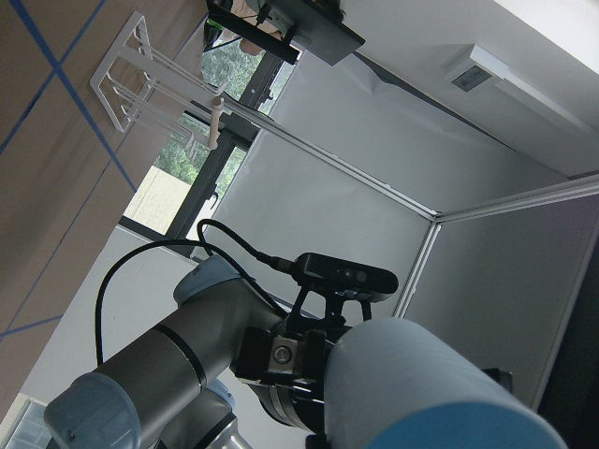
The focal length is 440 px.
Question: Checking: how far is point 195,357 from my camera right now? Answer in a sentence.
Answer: In camera coordinates, point 195,357 has a depth of 40.1 cm.

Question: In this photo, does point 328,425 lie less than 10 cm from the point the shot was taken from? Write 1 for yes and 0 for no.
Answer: 0

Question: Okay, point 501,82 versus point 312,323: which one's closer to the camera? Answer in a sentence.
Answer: Measured from the camera, the closer of point 501,82 and point 312,323 is point 312,323.

